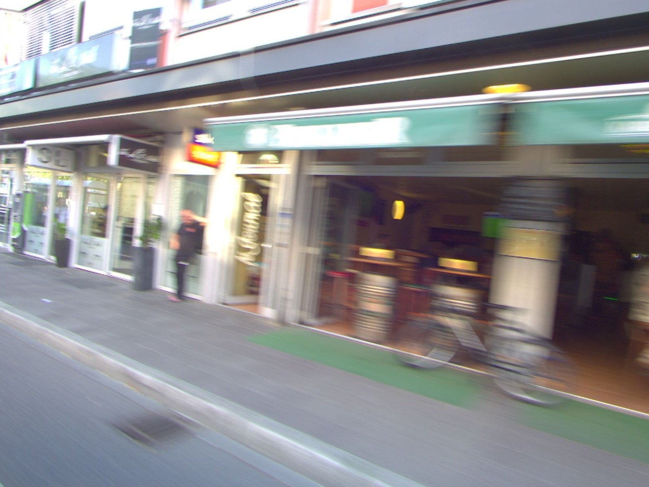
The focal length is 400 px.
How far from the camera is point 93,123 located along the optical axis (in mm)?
8045

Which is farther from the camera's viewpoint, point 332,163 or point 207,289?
point 207,289

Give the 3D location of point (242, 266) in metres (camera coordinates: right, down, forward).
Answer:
(-1.53, 0.41, 7.63)

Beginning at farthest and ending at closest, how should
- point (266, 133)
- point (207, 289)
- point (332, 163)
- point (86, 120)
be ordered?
1. point (86, 120)
2. point (207, 289)
3. point (332, 163)
4. point (266, 133)

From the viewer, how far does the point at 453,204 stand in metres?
13.6

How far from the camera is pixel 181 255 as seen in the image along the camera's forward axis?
23.7 feet

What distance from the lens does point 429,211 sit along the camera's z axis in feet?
46.0

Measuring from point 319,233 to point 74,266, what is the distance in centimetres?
706

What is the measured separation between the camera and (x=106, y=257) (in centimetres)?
903

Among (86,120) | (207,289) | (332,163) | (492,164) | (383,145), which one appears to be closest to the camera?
(383,145)

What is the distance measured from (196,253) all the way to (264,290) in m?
1.86

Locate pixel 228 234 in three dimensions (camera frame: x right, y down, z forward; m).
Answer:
(-1.69, -0.14, 7.11)

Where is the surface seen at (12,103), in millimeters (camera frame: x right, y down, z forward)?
(-6850, -2964, 9194)

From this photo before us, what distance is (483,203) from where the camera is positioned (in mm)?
12804

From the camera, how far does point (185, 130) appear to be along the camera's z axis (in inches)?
302

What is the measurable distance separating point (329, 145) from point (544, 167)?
2.39 metres

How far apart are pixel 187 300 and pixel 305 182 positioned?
3135 mm

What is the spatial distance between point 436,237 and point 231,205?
28.9ft

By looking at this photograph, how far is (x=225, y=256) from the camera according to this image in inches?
281

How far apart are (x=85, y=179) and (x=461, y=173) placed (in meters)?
9.01

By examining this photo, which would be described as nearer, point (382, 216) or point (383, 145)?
point (383, 145)

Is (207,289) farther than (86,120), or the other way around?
(86,120)

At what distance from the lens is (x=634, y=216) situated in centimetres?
1080
